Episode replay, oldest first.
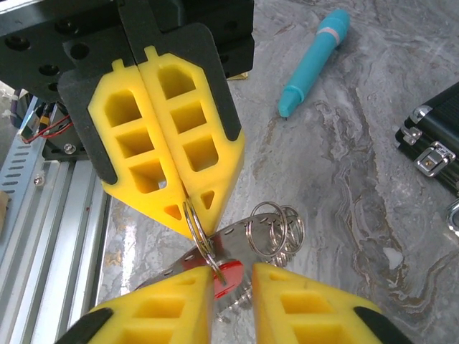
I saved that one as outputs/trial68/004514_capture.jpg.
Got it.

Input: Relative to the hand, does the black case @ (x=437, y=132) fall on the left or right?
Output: right
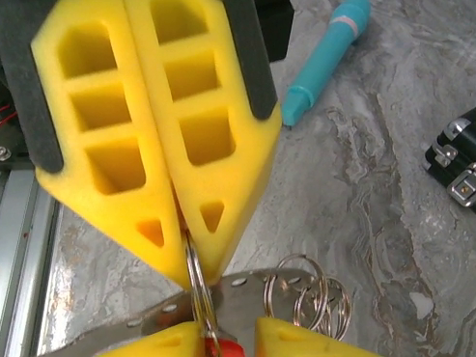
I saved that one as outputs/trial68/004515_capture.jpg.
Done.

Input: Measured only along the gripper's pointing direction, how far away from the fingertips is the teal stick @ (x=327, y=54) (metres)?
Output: 0.386
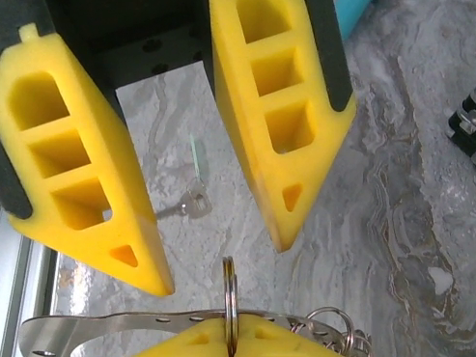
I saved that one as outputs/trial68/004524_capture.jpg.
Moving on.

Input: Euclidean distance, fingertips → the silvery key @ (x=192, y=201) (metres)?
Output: 0.226
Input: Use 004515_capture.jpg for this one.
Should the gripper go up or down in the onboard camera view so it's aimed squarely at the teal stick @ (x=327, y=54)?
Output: up
